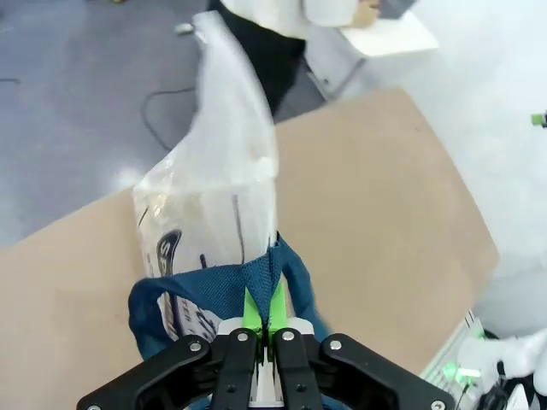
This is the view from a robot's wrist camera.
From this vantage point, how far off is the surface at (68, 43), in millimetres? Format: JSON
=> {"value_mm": 1518}
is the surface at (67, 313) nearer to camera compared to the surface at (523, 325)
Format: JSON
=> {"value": true}
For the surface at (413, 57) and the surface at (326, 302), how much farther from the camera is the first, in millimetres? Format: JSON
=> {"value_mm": 755}
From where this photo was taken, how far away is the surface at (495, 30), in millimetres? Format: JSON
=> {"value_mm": 856}
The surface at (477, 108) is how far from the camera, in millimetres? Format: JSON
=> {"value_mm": 1118}
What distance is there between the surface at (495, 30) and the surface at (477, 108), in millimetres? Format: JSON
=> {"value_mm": 384}
